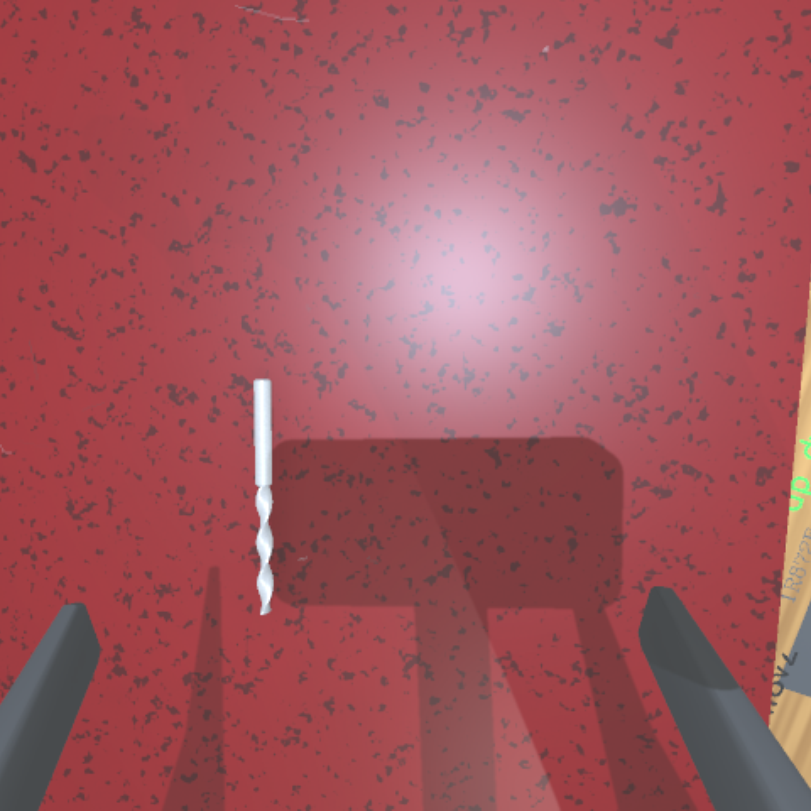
how much sideways and how much vertical for the gripper to target the point at (x=19, y=161)
left: 11 centimetres / up: 5 centimetres
how much sideways and how much vertical for the gripper to target the point at (x=26, y=43)
left: 11 centimetres / up: 8 centimetres
I want to know the distance between the gripper fingertips and the drill bit.
roughly 10 centimetres
How far forward of the tool tip is the point at (x=19, y=161), along the tool axis?
roughly 14 centimetres
Question for the scene: gripper goes 20 centimetres ahead in its facing direction — is the point at (x=26, y=43) still beyond it? Yes or no?
no
